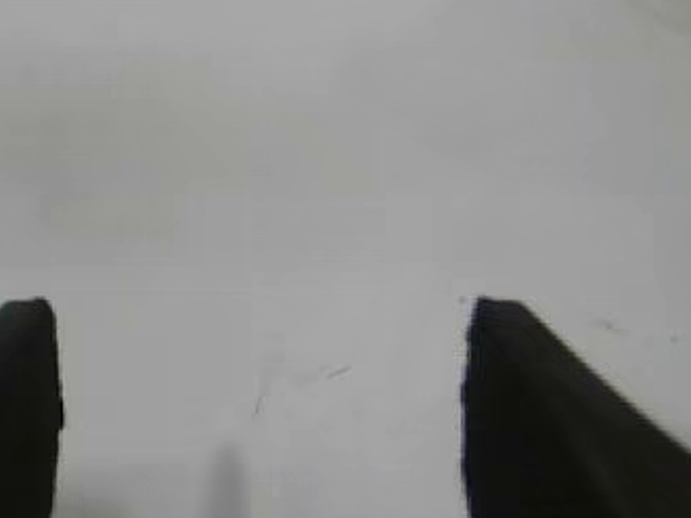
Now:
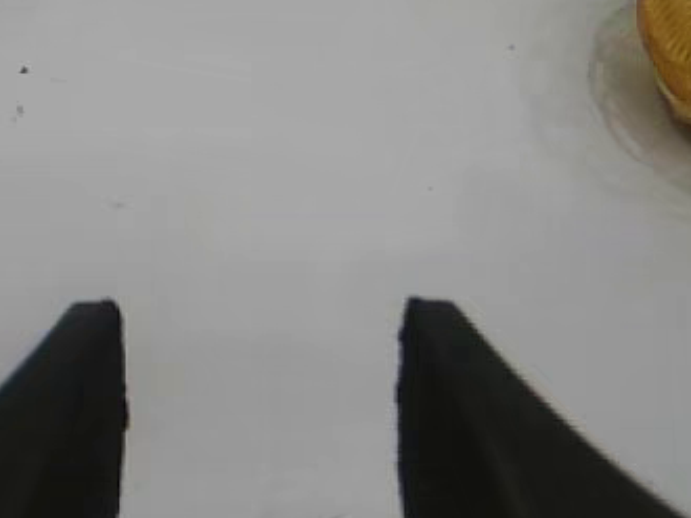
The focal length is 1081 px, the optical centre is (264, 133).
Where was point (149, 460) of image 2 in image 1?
[143, 307]
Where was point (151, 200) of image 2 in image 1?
[145, 19]
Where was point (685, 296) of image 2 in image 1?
out of view
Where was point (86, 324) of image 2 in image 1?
on the gripper
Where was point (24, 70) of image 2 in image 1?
out of view
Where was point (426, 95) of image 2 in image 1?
out of view
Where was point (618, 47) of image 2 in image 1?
out of view
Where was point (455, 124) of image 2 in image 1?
out of view
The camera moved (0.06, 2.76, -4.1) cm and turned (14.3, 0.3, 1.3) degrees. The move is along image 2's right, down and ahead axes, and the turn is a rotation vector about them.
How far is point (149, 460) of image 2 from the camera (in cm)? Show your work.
Same point in image 1: (143, 307)
Lens distortion: small
Without the rotation = (143, 307) rotated by (-14.3, -0.3, -1.3) degrees = (135, 605)
Disparity in y = 605 − 460 = 145 px
Pixels from centre = 605 − 133 = 472 px
Depth = (focal length × move down − pixels from centre × move ahead) ÷ disparity = (1081 × 2.76 − 472 × (-4.1)) ÷ 145 = (2983.56 − (-1935.2)) ÷ 145 = 4918.76 ÷ 145 = 33.9 cm
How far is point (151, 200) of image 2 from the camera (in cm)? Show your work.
Same point in image 1: (145, 19)
Lens distortion: small
Without the rotation = (145, 19) rotated by (-14.3, -0.3, -1.3) degrees = (139, 293)
Disparity in y = 293 − 200 = 93 px
Pixels from centre = 293 − 133 = 160 px
Depth = (focal length × move down − pixels from centre × move ahead) ÷ disparity = (1081 × 2.76 − 160 × (-4.1)) ÷ 93 = (2983.56 − (-656)) ÷ 93 = 3639.56 ÷ 93 = 39.1 cm
